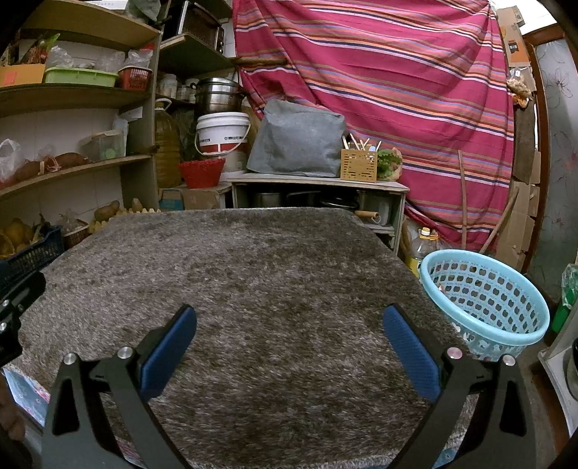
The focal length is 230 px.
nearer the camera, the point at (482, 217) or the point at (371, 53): the point at (371, 53)
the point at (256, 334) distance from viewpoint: 8.0 inches
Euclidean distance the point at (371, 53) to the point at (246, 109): 32.2 inches
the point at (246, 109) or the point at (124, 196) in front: the point at (124, 196)
